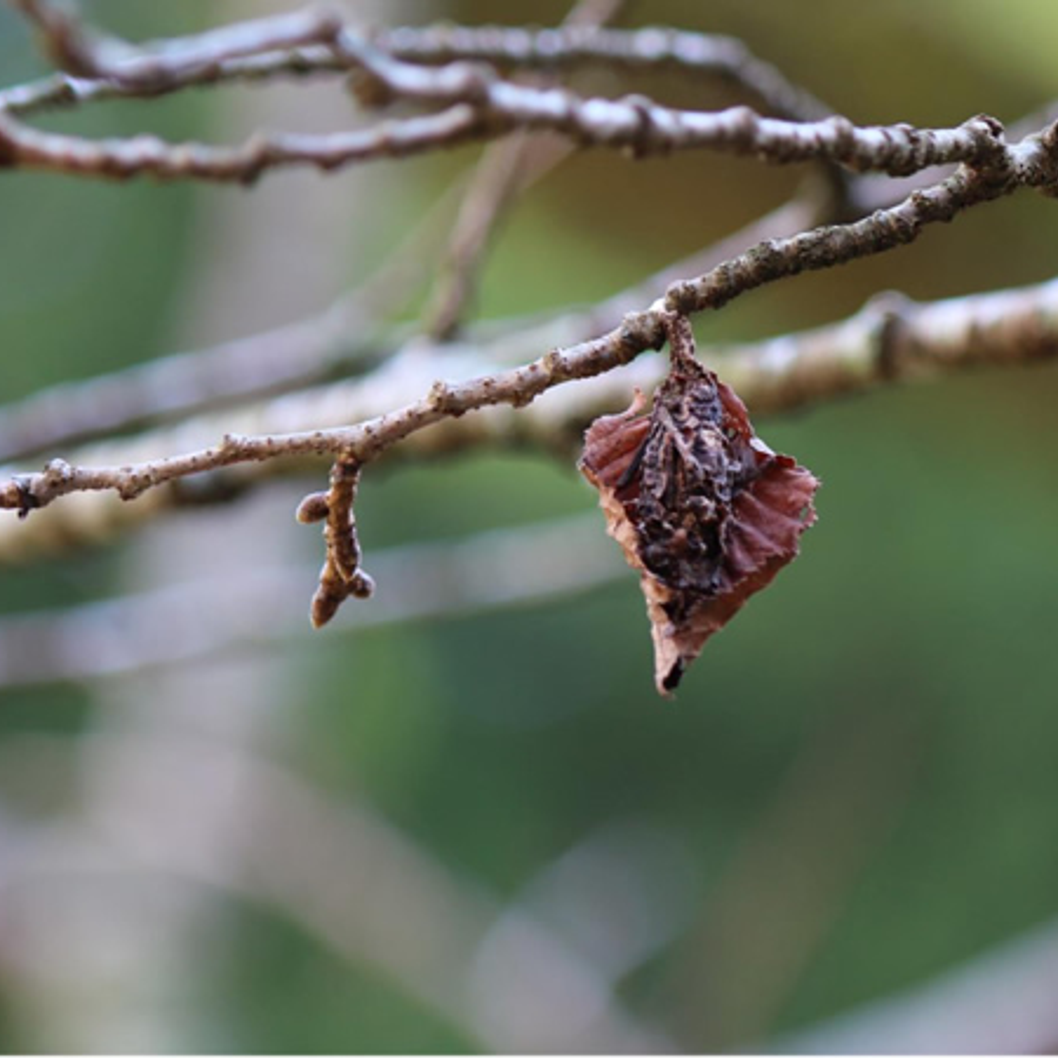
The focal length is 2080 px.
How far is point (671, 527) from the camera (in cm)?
22.7
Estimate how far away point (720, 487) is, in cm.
22.9
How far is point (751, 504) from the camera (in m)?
0.23
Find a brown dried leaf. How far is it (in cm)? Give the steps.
Pixel: (694, 506)
Endpoints: (675, 318), (680, 680)
Apparent size = sqrt((680 - 675)**2 + (680 - 318)**2) = 362 px
Physical size ~ 4.0 cm
Depth = focal length * physical size / apparent size = 2080 * 4.0 / 362 = 23.0 cm
